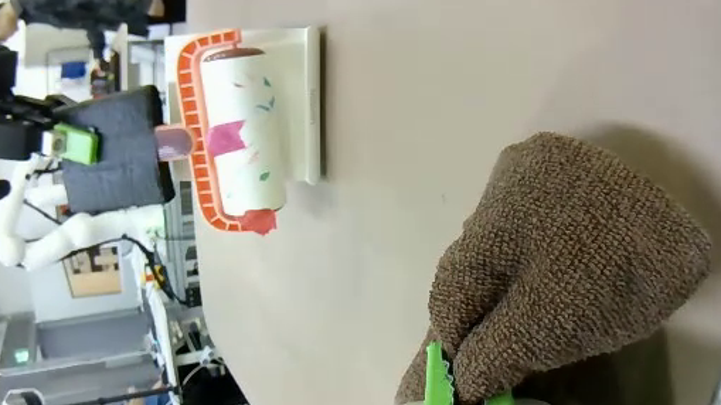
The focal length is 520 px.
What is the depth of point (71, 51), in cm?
472.0
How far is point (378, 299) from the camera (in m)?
0.309
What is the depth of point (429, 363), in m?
0.128
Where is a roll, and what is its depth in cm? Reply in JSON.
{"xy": [245, 145], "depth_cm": 30.5}
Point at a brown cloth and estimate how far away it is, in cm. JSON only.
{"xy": [575, 255], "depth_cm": 10.8}
